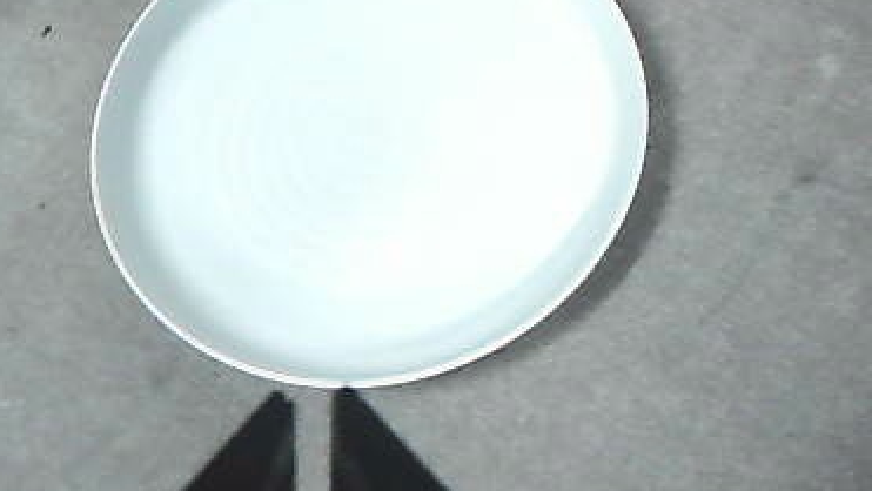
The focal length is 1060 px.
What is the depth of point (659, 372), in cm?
31.4
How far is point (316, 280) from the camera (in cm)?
34.6
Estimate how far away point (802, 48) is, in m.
0.349
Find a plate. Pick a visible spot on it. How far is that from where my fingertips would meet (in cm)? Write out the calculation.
Where the fingertips would meet: at (316, 424), depth ≈ 12.3 cm
Plate: at (370, 132), depth ≈ 36.5 cm
Forward = object depth - fingertip depth = 36.5 - 12.3 = 24.2 cm
Right of the fingertips ≈ 2.1 cm
Down from the fingertips ≈ -4.3 cm
Distance = sqrt(forward^2 + right^2 + down^2) = sqrt(24.2^2 + 2.1^2 + (-4.3)^2) = 24.7 cm
